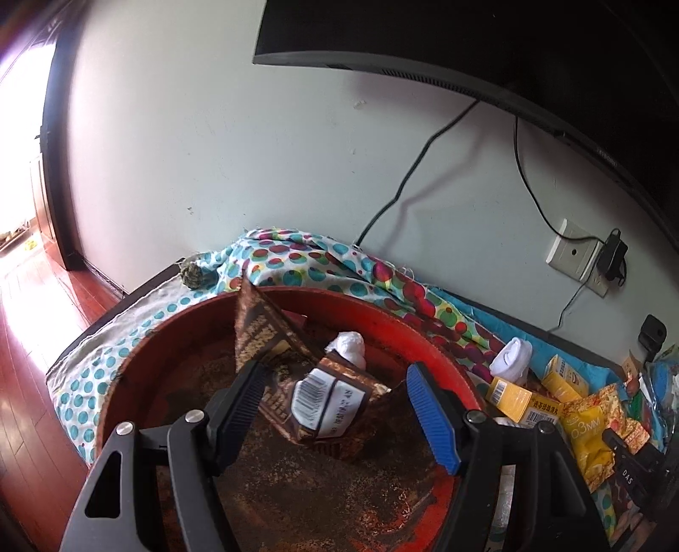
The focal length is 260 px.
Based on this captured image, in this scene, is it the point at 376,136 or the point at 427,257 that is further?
the point at 427,257

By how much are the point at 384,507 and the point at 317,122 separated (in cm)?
48.9

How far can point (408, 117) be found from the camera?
0.307 metres

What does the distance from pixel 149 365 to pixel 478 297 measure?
47.8cm

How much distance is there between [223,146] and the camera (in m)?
0.425

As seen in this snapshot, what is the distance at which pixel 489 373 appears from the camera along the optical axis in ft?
0.907

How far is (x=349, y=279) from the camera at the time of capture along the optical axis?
1.160 ft

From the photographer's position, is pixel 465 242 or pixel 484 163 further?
pixel 465 242

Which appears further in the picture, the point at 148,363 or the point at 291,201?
the point at 291,201

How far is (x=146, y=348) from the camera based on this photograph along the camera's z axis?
0.603 feet

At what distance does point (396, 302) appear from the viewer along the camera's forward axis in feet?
1.167

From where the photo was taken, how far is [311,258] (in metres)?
0.359

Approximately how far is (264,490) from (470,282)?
0.415 meters

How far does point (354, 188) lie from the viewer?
0.394 metres

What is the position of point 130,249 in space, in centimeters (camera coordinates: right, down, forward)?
(-75.8, -16.0, 73.9)

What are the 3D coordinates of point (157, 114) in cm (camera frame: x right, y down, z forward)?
(-44.8, -44.8, 42.2)

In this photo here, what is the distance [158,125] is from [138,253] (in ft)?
1.544
